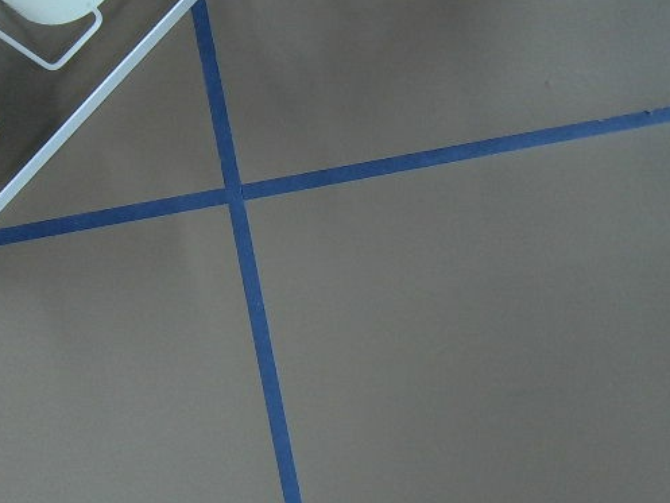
estimated 3D distance, pixel x=128, y=41 to pixel x=255, y=367	21.0 centimeters
pixel x=255, y=367 depth estimate	37.2 centimeters
pixel x=658, y=403 depth value	38.6 centimeters
pixel x=624, y=406 z distance from camera	38.4 centimeters
pixel x=444, y=459 / pixel x=624, y=406 distance	11.7 centimeters
pixel x=487, y=296 depth estimate	38.4 centimeters
pixel x=444, y=459 z distance from camera	37.5 centimeters
